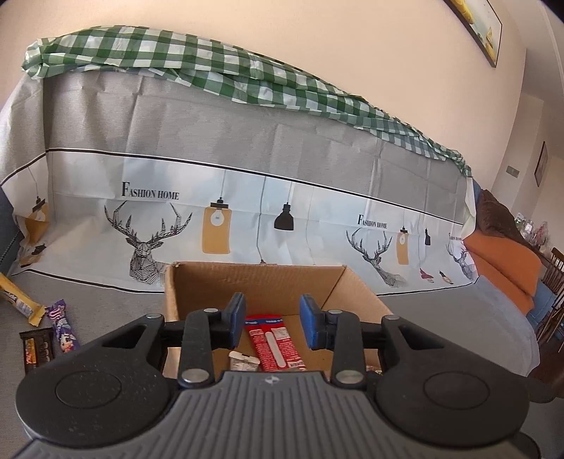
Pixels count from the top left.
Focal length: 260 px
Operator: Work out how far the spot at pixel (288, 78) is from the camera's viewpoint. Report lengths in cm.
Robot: 54.3 centimeters.
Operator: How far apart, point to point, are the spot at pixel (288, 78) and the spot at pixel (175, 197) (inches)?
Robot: Close to 15.0 inches.
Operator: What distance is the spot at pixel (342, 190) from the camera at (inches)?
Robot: The camera is 27.4 inches from the spot at pixel (342, 190).
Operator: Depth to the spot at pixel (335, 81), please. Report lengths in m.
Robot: It's about 0.669 meters away.
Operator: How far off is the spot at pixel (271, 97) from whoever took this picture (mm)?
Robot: 528 millimeters, roughly.
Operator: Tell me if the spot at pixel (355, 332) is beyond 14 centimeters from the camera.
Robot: No
